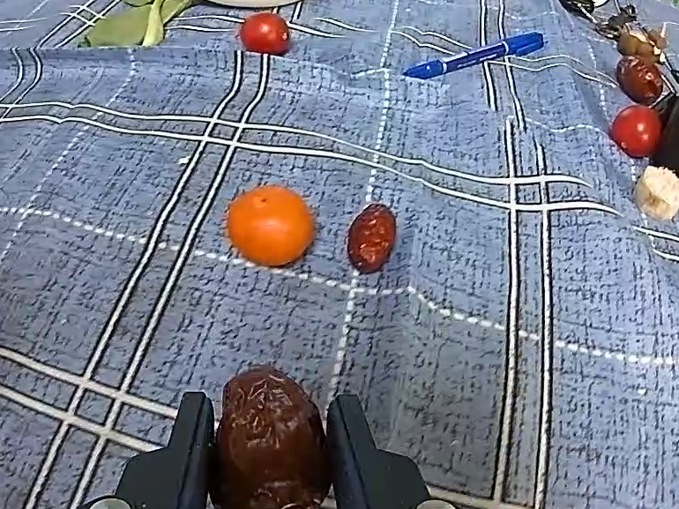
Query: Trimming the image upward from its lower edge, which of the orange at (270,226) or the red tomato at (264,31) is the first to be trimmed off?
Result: The orange
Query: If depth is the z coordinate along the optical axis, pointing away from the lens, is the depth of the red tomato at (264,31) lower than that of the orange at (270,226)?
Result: No
